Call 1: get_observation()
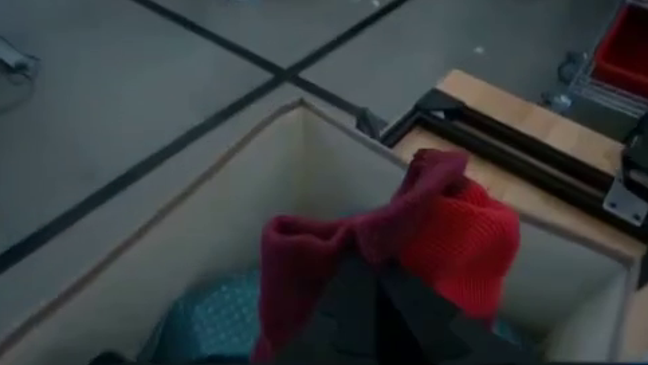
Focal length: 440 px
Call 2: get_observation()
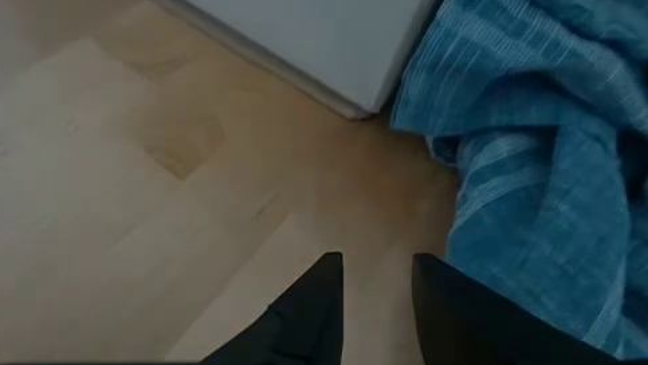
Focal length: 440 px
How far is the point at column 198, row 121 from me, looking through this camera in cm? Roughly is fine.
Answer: about 20 centimeters
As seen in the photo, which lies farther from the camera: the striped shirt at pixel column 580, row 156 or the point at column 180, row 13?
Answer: the point at column 180, row 13
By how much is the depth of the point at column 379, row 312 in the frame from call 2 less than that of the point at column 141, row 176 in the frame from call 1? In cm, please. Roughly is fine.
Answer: 140 centimeters
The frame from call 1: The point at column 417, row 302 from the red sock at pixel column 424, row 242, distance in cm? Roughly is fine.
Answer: about 2 centimeters
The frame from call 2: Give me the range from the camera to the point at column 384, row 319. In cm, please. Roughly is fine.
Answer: about 17 centimeters
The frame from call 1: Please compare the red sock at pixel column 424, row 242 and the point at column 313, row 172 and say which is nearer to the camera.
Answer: the red sock at pixel column 424, row 242
